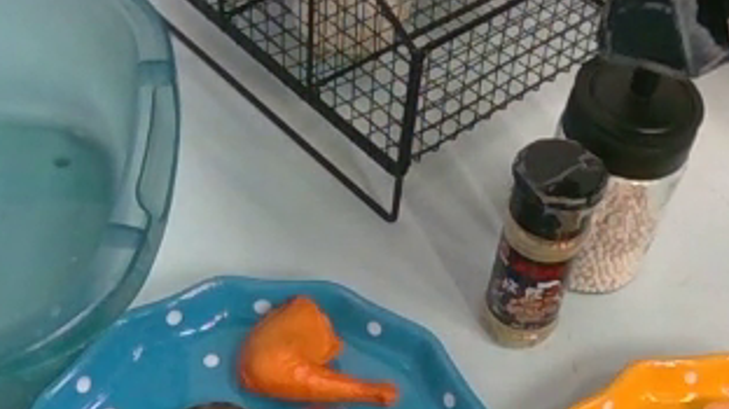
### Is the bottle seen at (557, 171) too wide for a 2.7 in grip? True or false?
false

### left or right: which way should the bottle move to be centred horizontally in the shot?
left

